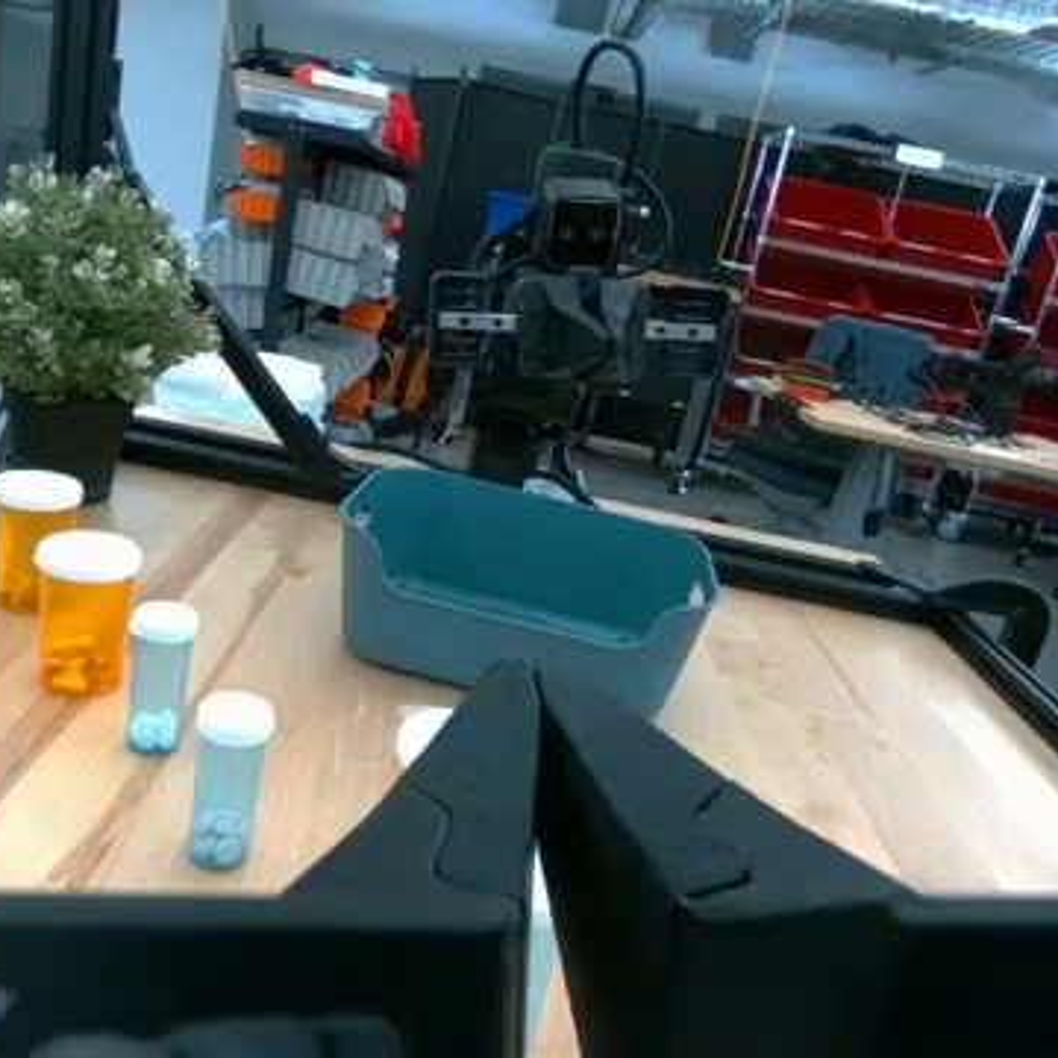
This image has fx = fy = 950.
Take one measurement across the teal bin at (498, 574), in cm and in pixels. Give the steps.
Real size ≈ 18.1 cm
Edge pixels: (346, 551), (693, 639)
Apparent size = √((693 − 346)² + (639 − 551)²) = 358 px
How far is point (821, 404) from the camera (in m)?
2.604
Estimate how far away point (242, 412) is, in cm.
86.9
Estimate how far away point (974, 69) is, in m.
4.611
